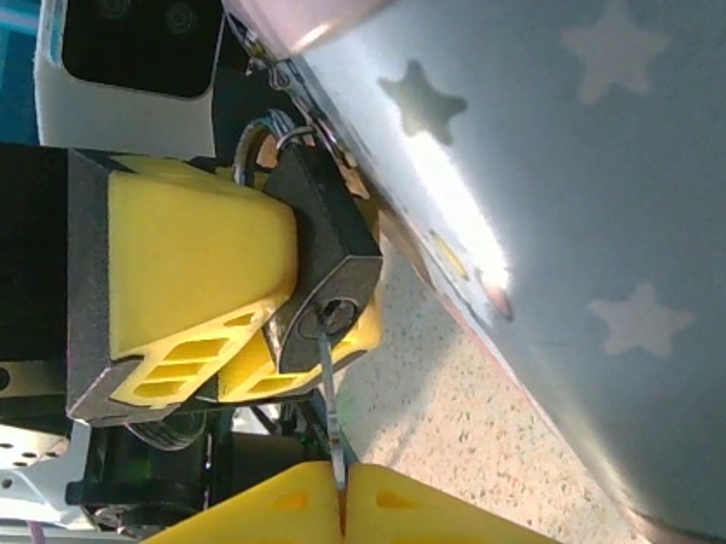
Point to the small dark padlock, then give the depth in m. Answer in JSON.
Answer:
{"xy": [330, 281], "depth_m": 0.111}

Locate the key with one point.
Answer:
(335, 416)

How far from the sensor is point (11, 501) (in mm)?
373

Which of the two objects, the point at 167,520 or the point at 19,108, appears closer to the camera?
the point at 167,520

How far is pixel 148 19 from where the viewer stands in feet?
0.56

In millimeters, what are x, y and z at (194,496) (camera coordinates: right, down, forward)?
(-99, 132, 398)

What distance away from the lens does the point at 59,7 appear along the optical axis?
0.16 meters

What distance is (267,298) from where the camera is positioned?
0.11 metres

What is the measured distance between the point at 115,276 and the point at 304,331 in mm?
34

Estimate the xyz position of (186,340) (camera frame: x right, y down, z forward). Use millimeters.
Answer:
(-31, 12, 117)

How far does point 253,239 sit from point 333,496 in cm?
4.8

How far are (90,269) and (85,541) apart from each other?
33.7 cm

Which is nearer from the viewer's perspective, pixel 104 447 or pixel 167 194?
pixel 167 194

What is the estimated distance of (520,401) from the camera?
0.27m

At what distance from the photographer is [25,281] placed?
0.525 feet

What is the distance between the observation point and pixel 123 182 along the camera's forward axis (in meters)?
0.12

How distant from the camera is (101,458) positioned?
0.39 metres

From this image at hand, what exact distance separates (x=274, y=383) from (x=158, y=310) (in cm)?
4.9

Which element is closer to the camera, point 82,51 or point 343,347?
point 343,347
